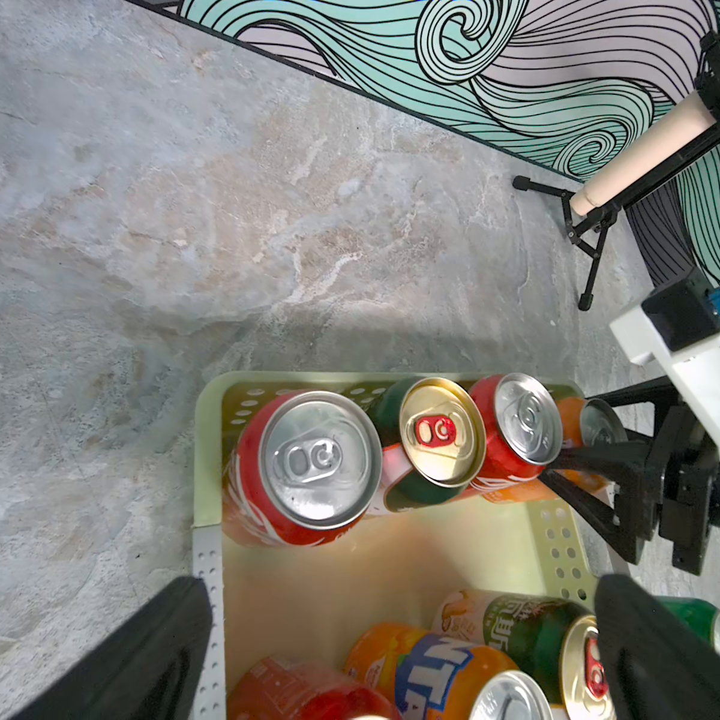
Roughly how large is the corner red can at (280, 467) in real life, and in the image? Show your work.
Real size ≈ 6.5 cm
Opposite edges: (226, 466), (380, 470)
Apparent size = √((380 - 226)² + (470 - 466)²) = 154 px
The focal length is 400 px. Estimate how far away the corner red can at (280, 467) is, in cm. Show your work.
Distance = focal length · real size / apparent size = 400 · 6.5 / 154 = 16.9 cm
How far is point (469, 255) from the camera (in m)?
0.459
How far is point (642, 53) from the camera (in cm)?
52.8
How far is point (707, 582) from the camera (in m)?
0.489
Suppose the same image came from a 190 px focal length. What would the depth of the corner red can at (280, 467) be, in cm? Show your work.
Distance = focal length · real size / apparent size = 190 · 6.5 / 154 = 8.0 cm
